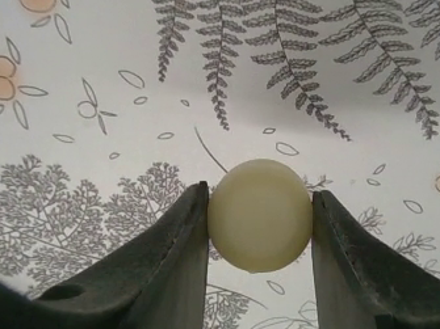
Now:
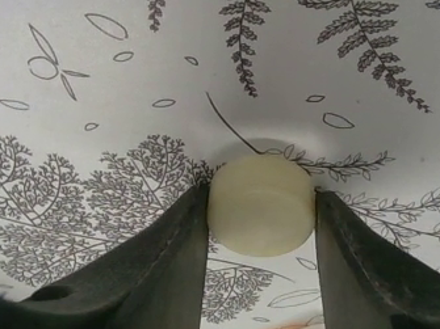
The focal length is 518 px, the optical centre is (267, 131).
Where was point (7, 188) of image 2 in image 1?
[47, 211]
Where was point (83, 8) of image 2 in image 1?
[117, 67]
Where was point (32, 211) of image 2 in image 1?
[62, 233]
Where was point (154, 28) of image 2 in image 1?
[161, 79]
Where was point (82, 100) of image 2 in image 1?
[110, 134]
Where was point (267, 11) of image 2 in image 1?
[233, 66]
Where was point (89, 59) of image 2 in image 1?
[118, 103]
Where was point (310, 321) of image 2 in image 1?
out of view
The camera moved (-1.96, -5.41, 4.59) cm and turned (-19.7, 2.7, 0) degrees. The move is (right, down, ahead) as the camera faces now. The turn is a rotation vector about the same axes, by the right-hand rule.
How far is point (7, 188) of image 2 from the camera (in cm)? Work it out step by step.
In image 1: (47, 211)
Lens distortion: small
Without the rotation = (47, 211) rotated by (19.7, -2.7, 0) degrees = (16, 31)
Disparity in y = 31 - 188 = -157 px
Pixels from centre = 31 - 131 = -100 px
Depth = (focal length * move down - pixels from centre * move ahead) / disparity = (518 * (-5.41) - (-100) * 4.59) / (-157) = (-2802.38 - (-459)) / (-157) = -2343.38 / (-157) = 14.9 cm
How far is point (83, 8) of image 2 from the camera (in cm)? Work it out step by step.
In image 1: (117, 67)
Lens distortion: small
Without the rotation = (117, 67) rotated by (19.7, -2.7, 0) degrees = (71, -133)
Disparity in y = -133 - 8 = -141 px
Pixels from centre = -133 - 131 = -264 px
Depth = (focal length * move down - pixels from centre * move ahead) / disparity = (518 * (-5.41) - (-264) * 4.59) / (-141) = (-2802.38 - (-1211.76)) / (-141) = -1590.62 / (-141) = 11.3 cm
